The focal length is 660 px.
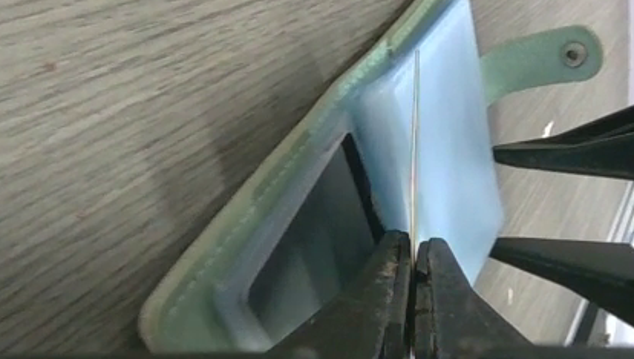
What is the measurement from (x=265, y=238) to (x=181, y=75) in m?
0.04

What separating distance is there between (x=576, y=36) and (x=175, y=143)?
159 millimetres

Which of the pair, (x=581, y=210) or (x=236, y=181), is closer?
(x=236, y=181)

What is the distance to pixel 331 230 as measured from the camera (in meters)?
0.16

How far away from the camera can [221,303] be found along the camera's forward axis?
0.13 m

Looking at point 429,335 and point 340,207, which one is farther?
point 340,207

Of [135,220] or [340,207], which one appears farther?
[340,207]

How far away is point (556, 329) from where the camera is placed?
1.299 feet

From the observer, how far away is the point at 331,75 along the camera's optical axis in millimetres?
160

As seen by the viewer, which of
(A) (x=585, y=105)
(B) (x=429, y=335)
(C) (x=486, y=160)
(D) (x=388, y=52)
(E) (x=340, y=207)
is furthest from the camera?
(A) (x=585, y=105)

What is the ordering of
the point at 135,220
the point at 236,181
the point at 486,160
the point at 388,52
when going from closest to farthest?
1. the point at 135,220
2. the point at 236,181
3. the point at 388,52
4. the point at 486,160

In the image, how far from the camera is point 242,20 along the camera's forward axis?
0.458 ft

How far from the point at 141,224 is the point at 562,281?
0.550 feet

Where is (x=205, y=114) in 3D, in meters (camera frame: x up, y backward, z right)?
(0.013, -0.133, -0.021)

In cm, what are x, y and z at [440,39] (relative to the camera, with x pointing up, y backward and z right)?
(4.2, -19.5, 3.7)

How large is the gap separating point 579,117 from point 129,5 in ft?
1.16

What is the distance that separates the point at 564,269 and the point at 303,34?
0.14 metres

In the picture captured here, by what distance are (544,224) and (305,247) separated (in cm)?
23.5

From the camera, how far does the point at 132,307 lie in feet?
0.40

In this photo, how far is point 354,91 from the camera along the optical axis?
6.67 inches

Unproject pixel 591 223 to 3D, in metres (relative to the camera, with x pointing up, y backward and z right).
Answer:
(-0.033, -0.467, 0.204)

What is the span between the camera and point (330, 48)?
16.6cm

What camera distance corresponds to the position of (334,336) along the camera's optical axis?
0.09 meters
